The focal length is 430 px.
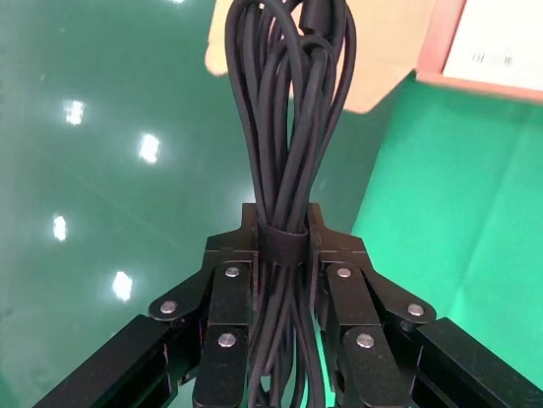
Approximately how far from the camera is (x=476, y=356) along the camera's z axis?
0.094 m

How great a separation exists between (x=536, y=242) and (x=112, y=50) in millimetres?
626

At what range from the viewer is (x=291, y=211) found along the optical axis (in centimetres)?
14.6

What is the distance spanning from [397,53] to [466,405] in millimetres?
325

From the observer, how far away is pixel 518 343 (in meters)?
0.363

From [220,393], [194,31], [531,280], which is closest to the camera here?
[220,393]

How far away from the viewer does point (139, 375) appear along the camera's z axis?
9.0cm

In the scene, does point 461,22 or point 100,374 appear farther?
point 461,22

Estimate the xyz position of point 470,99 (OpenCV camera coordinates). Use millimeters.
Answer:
(169, -89, 369)

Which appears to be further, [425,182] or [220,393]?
[425,182]

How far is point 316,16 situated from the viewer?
135mm

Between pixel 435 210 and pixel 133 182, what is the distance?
18.17 inches

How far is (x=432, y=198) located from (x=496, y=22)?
0.152 m

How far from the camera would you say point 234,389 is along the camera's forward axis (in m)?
0.080

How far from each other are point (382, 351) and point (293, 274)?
6.1cm

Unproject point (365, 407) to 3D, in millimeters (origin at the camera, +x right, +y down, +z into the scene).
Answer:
(17, 37, 78)

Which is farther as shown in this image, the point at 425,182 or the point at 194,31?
the point at 194,31

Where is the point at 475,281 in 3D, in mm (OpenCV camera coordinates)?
(179, 68, 379)

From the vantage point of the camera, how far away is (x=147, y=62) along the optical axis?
617 mm

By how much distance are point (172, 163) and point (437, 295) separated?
15.24 inches

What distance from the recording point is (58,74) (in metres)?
0.783

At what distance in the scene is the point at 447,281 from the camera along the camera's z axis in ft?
1.290

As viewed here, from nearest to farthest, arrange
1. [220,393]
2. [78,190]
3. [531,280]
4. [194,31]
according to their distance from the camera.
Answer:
[220,393] → [531,280] → [194,31] → [78,190]
